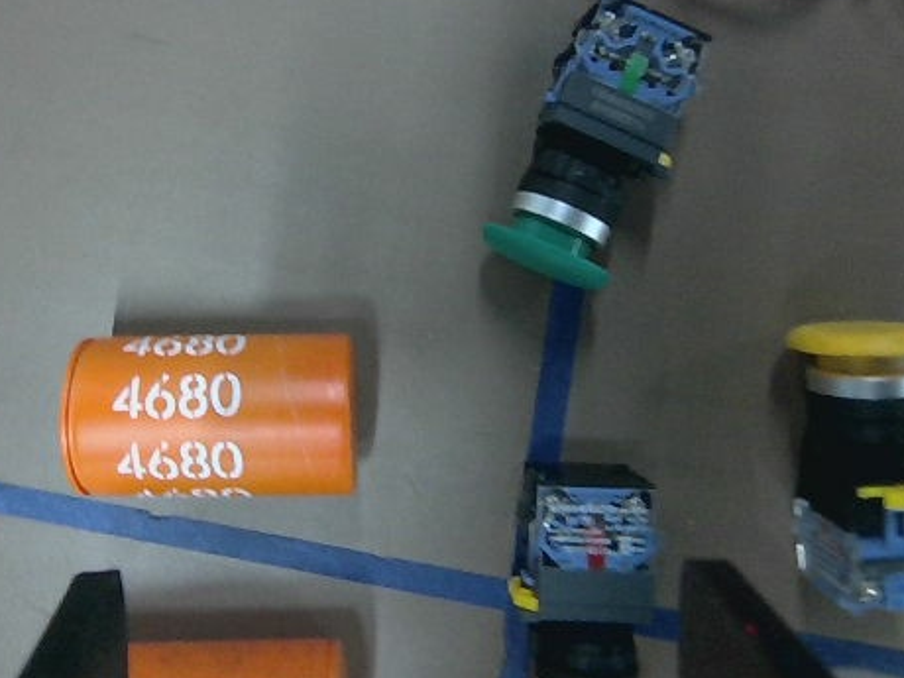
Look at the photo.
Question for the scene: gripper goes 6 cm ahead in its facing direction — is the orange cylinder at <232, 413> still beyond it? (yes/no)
yes
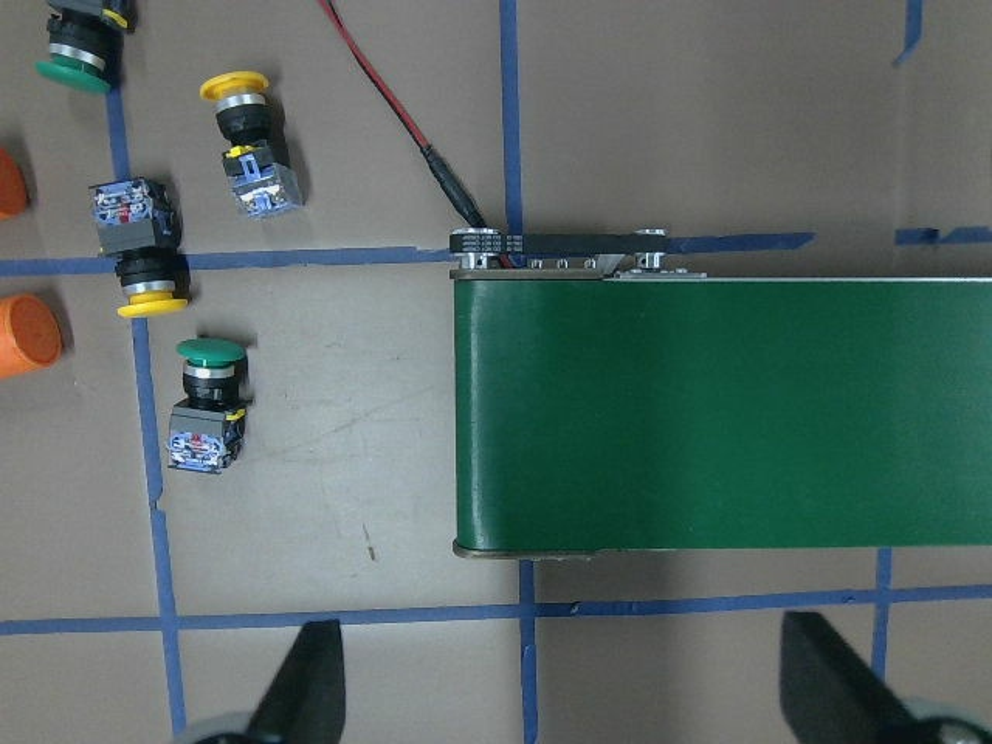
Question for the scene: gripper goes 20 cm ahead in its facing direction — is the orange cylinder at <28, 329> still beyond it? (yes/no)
yes
